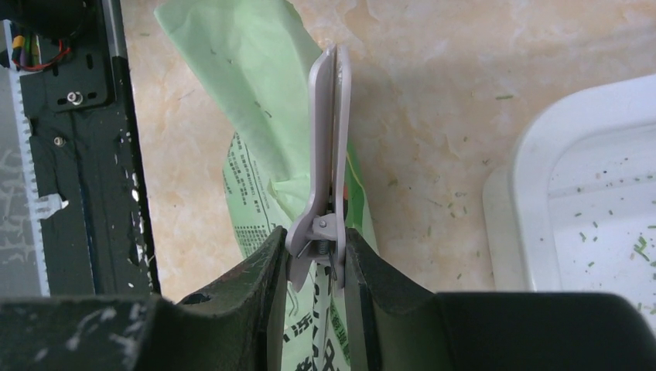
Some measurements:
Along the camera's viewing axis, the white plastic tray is 292 mm out.
